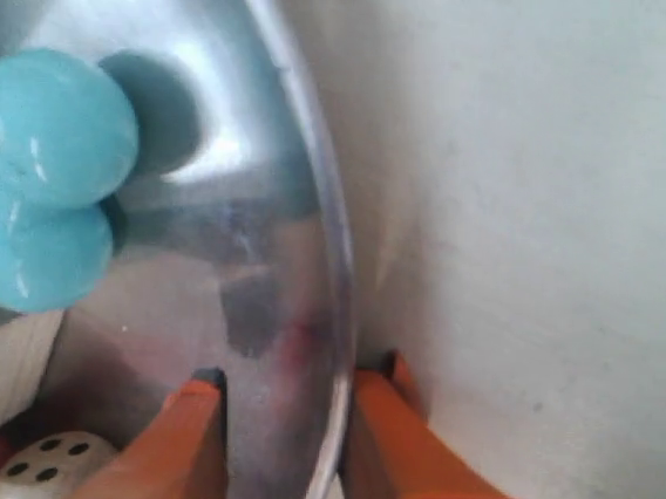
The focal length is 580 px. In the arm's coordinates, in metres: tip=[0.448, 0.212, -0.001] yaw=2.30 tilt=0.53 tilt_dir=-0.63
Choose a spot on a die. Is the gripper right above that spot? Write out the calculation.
Die: at (39, 487)
Where the gripper would land: (286, 411)
Gap right in the image ≈ -0.052 m
Gap up in the image ≈ -0.028 m
Image right, in the arm's axes = (cos(yaw), sin(yaw)) = (cos(2.30), sin(2.30)) = (-0.666, 0.746)
Image up, in the arm's axes = (-sin(yaw), cos(yaw)) = (-0.746, -0.666)
Move = gap right × image right + gap up × image up = -0.052 × (-0.666, 0.746) + (-0.028) × (-0.746, -0.666) = (0.056, -0.020) m
Goal = tip + move = (0.448, 0.212) + (0.056, -0.020) = (0.504, 0.192) m
Distance to move = √(0.056² + (-0.020)²) = 0.059 m
Lined up (within 0.02 m)? 0.059 ≥ 0.02, so no
